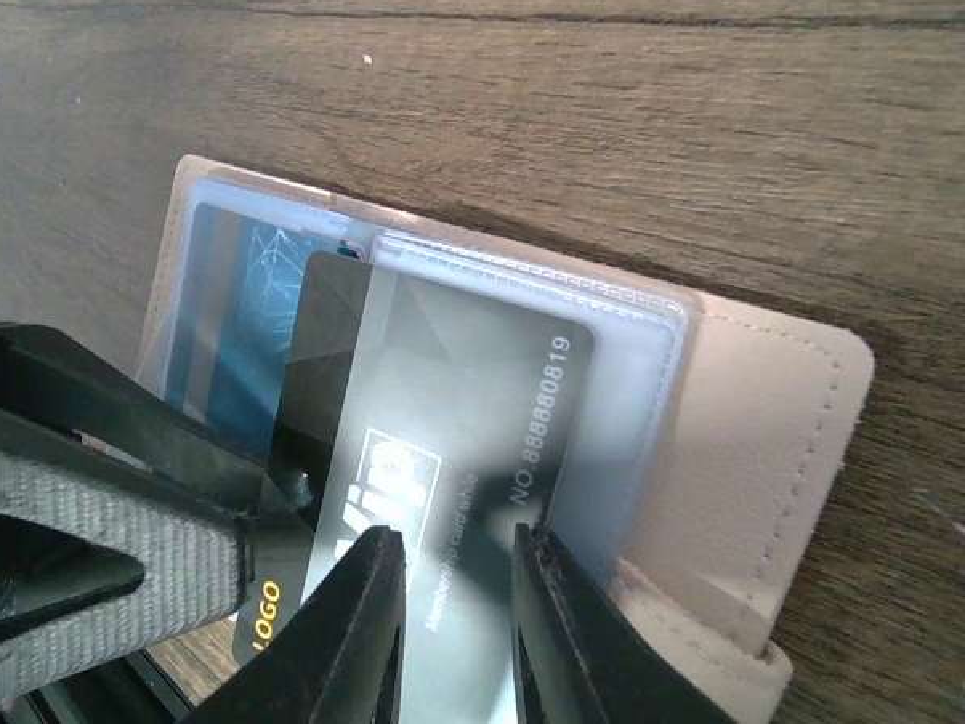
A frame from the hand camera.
**Which side of the frame, right or left, is free of the card holder at 767,388? Return JSON.**
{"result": "left"}

**If arms enter from the left and right edges of the photo and the nearer arm always does the grasp, should the right arm take the card holder at 767,388? Return JSON.**
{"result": "yes"}

